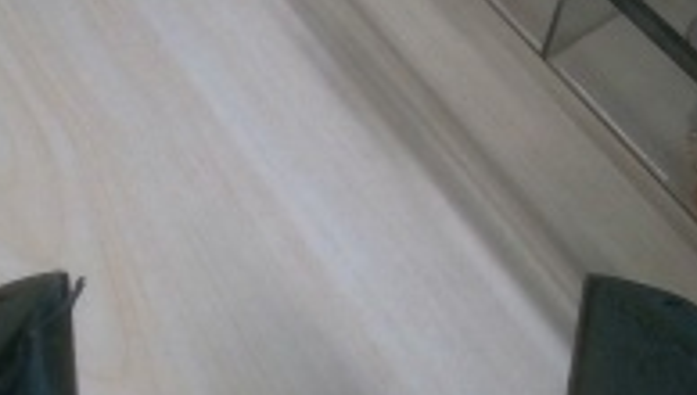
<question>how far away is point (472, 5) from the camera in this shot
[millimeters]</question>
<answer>Somewhere near 195 millimeters.</answer>
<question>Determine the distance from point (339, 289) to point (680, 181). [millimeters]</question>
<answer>Approximately 64 millimeters.</answer>
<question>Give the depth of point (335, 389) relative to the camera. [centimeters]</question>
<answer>I'd say 14.9 centimeters.</answer>
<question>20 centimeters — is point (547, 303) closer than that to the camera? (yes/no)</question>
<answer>Yes.</answer>
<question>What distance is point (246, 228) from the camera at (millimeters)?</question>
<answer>Somewhere near 163 millimeters.</answer>
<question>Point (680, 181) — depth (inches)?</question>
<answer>Approximately 5.6 inches.</answer>
